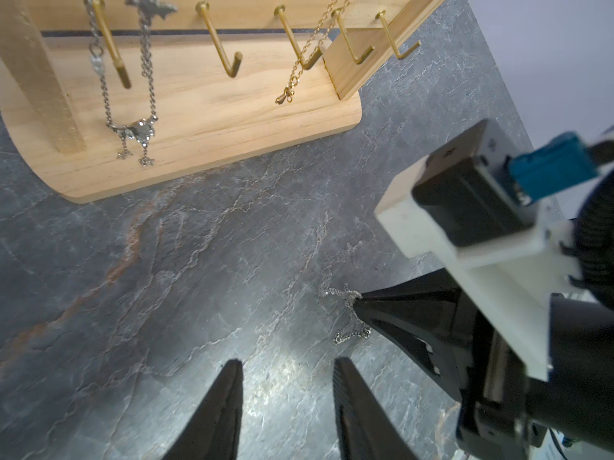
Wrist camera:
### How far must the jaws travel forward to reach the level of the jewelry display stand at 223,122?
133 mm

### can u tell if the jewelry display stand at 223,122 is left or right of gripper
Left

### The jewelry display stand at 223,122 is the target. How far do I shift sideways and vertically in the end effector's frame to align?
Left by 43 mm, then up by 67 mm

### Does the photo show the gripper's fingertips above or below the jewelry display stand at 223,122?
Below

